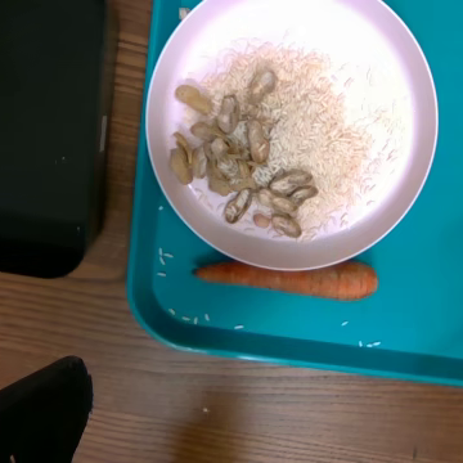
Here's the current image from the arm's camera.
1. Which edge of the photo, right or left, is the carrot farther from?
Left.
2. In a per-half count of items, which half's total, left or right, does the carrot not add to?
Left.
